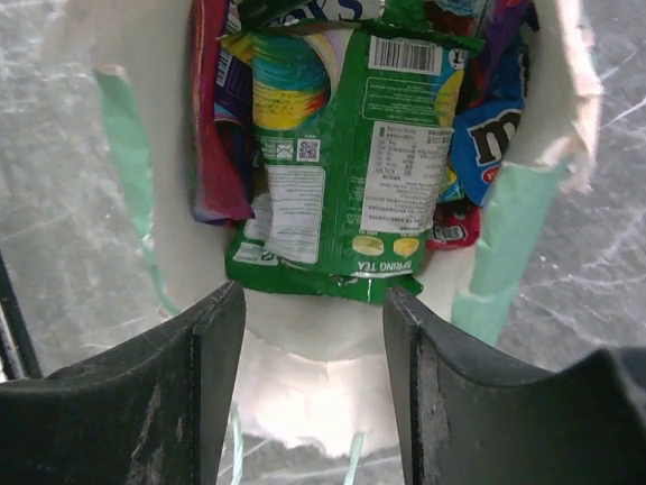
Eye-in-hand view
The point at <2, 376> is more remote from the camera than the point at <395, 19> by 2.8 inches.
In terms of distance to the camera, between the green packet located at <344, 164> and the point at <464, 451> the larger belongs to the green packet located at <344, 164>.
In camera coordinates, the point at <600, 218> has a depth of 13.7 inches.
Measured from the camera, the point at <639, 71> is 15.5 inches away.
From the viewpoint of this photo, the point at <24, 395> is 1.7 inches away.
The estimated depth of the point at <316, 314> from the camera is 10.8 inches.
